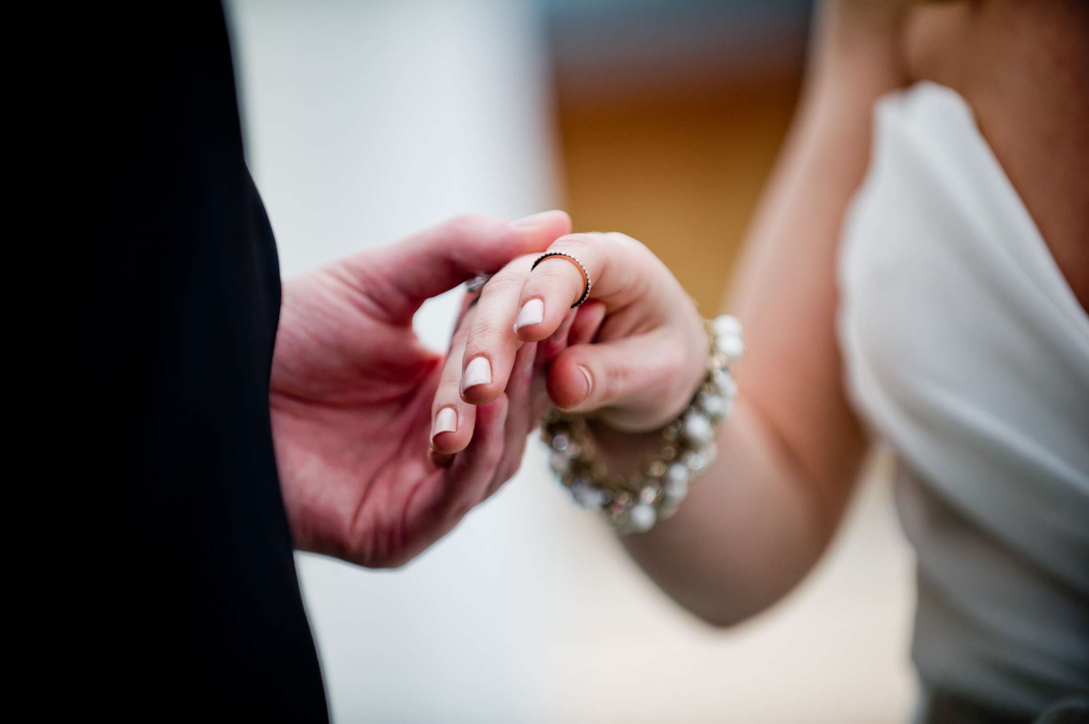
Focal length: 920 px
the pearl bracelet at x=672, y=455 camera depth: 27 centimetres.
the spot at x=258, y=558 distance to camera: 18 centimetres.
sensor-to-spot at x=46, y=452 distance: 16 centimetres.
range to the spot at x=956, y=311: 30 centimetres.
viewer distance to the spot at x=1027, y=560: 28 centimetres.
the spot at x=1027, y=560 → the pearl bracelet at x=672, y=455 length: 12 centimetres.
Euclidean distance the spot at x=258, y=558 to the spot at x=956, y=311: 23 centimetres.
